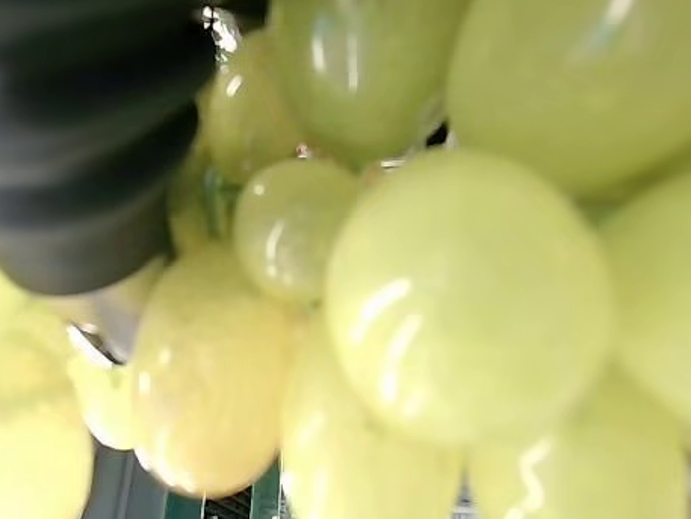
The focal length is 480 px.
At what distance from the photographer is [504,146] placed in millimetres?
73

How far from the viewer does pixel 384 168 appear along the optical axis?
80 millimetres

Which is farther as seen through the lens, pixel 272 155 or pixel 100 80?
pixel 272 155

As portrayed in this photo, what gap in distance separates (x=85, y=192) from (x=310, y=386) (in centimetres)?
4.3

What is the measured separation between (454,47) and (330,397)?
5.4cm

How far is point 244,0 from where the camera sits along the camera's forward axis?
72 mm

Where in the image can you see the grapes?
[461, 286]

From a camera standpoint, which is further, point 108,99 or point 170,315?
point 170,315

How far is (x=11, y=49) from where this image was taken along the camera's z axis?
4.4 centimetres

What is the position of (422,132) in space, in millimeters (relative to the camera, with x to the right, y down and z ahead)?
(12, -20, 79)

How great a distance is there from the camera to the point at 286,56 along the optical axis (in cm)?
7.5

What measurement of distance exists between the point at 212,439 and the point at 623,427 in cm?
6.3

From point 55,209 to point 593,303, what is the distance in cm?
7.0

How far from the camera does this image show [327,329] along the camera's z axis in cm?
7.5

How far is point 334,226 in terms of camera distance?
0.079 m

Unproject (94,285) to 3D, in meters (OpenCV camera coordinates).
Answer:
(-0.040, 0.004, 0.071)

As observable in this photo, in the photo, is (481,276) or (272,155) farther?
(272,155)

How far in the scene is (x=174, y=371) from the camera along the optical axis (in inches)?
2.92
